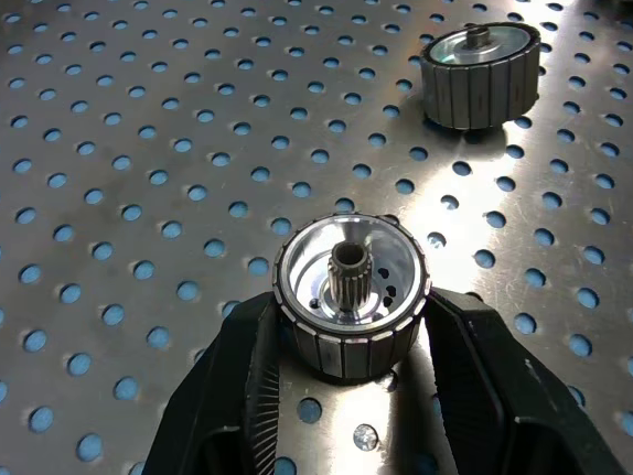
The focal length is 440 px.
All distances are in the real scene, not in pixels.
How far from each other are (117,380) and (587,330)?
124mm

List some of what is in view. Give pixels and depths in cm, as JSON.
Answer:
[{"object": "metal rollers", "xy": [352, 298], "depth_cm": 9.8}]

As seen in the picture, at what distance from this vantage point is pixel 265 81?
0.177 m

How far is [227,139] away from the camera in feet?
0.521

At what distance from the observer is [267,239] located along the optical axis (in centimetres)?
13.3

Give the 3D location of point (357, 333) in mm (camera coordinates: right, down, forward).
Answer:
(9, 21, 93)

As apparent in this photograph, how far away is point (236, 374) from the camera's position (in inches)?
2.82

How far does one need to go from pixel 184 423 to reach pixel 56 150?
0.135 meters

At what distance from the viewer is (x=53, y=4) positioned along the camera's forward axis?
8.37 inches

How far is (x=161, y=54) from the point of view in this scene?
0.190 metres

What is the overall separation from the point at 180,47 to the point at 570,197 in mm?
169

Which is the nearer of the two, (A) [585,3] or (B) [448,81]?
(B) [448,81]

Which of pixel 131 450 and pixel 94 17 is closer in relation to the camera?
pixel 131 450

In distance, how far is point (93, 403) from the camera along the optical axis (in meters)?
0.108

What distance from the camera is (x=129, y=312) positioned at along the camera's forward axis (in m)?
0.121

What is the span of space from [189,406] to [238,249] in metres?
0.068

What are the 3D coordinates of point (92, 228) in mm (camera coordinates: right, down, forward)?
(-71, -3, 138)

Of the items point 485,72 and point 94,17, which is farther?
point 94,17
